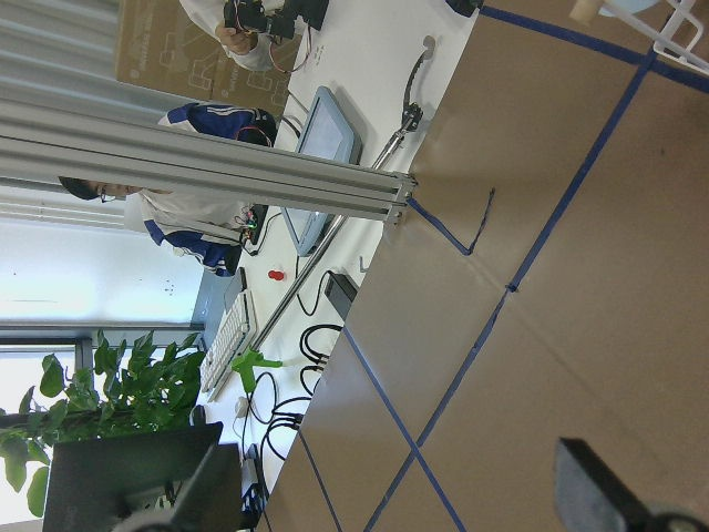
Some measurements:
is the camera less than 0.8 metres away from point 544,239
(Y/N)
Y

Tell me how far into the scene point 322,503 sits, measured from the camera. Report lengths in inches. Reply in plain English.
The camera sees point 322,503 at a depth of 33 inches.

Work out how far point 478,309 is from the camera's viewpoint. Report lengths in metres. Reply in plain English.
Point 478,309 lies at roughly 0.57 metres from the camera.

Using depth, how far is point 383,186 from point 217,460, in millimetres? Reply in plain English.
Point 383,186 and point 217,460 are 549 millimetres apart.

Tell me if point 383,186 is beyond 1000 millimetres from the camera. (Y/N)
N

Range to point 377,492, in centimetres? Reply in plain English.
The z-distance from the camera to point 377,492 is 71 centimetres.

